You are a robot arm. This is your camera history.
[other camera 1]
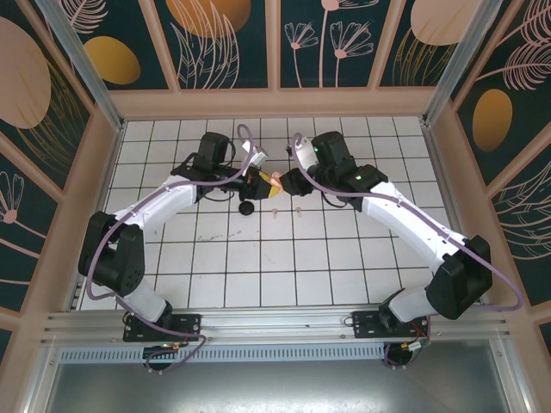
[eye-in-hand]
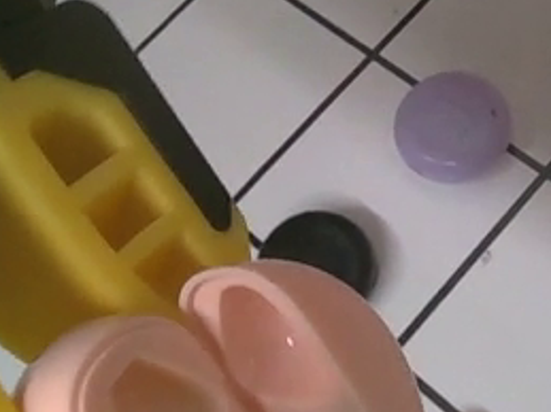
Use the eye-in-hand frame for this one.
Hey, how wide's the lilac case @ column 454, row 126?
48 mm.

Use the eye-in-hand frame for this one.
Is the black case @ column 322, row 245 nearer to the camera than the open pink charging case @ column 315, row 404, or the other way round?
The open pink charging case.

